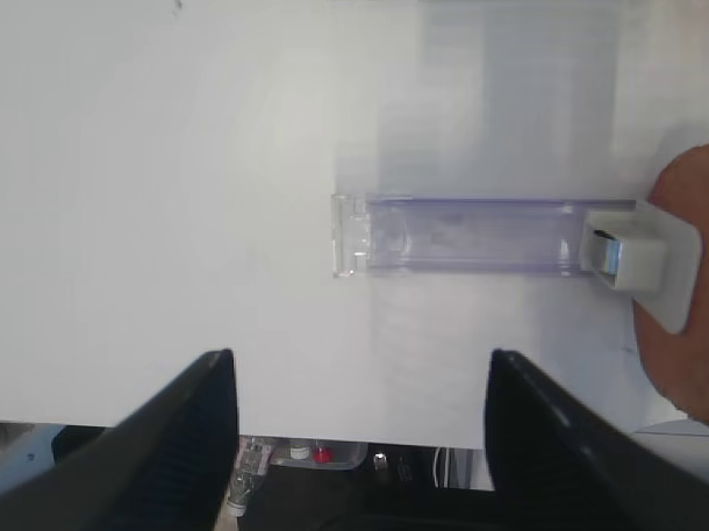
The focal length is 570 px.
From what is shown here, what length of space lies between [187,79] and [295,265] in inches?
3.74

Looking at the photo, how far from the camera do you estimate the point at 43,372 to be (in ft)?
0.988

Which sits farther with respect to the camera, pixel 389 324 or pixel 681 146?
pixel 389 324

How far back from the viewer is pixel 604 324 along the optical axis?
26.2cm

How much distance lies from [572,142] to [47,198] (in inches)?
9.41

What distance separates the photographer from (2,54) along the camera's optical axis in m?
0.251

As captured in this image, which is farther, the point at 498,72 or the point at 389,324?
the point at 389,324

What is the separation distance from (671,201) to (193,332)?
0.217m

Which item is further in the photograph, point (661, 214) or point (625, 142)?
point (625, 142)

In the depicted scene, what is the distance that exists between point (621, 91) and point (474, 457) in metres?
0.197

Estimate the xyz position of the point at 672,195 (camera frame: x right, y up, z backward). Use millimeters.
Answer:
(115, 25, -206)

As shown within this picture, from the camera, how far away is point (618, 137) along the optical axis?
9.24 inches

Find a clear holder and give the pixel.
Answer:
(467, 232)

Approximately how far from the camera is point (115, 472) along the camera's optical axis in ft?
0.246

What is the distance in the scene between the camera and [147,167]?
260 mm

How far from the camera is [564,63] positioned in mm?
228

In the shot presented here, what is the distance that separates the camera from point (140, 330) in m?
0.288

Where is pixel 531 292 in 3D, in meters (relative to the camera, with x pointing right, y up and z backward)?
(0.081, -0.012, -0.260)
